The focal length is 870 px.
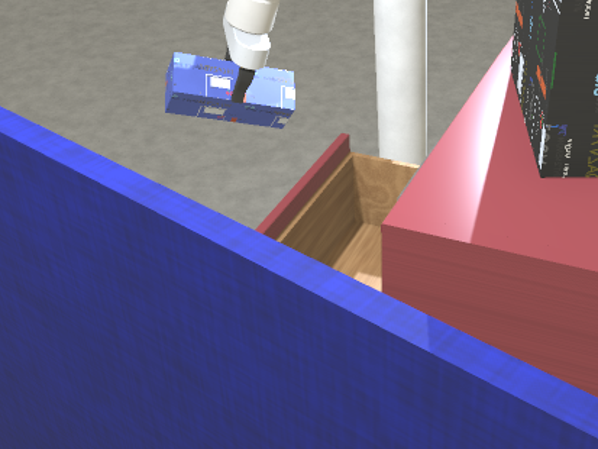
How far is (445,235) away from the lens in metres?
0.641

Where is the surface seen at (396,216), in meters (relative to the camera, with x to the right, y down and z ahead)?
(0.075, -0.006, 0.665)

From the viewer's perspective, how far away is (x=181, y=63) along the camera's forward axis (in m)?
1.405

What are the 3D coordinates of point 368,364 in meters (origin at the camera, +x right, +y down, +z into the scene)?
(0.033, 0.067, 0.415)

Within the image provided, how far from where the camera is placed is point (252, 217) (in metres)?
2.950

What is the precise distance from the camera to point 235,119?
4.813ft

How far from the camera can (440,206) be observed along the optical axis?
673 mm

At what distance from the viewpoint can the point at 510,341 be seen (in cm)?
66.4

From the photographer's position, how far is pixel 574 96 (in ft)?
2.144

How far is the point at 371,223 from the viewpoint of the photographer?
1179 millimetres

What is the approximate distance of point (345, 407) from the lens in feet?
1.468
